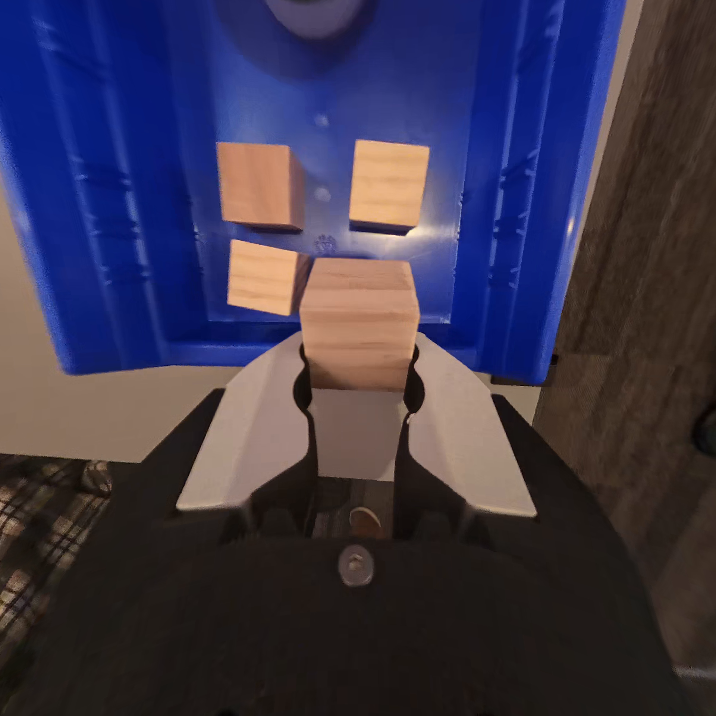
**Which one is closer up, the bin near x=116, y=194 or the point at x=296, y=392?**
the point at x=296, y=392

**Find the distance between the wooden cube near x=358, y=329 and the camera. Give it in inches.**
approx. 3.9 inches

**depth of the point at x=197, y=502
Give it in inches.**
approx. 2.4 inches

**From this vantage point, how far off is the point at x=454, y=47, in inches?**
approx. 6.8 inches

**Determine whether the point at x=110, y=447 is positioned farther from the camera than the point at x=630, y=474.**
no

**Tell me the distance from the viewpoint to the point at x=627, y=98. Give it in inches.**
approx. 30.2 inches

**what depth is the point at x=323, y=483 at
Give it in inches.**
approx. 44.1 inches

